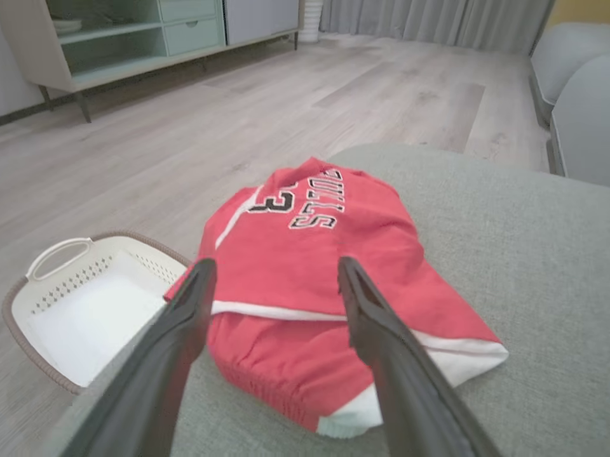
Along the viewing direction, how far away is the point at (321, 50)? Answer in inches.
That's 104.2 in.
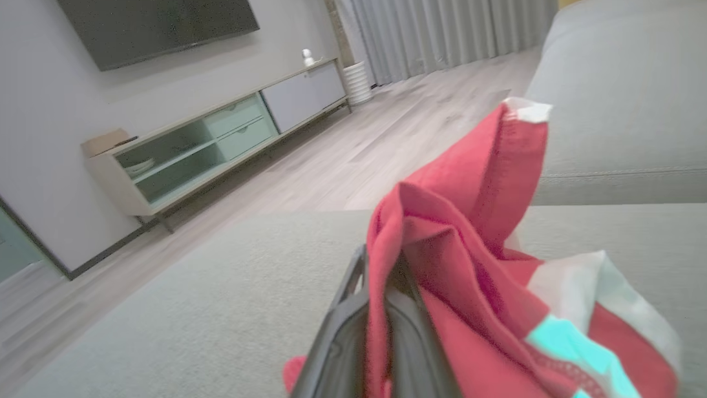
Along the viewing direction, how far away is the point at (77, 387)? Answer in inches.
That's 11.8 in.
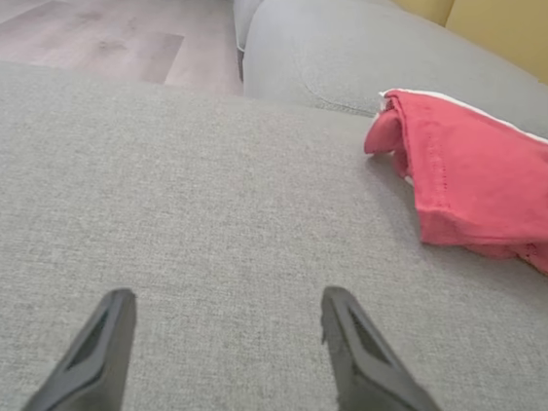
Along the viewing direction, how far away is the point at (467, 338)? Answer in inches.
That's 8.4 in.
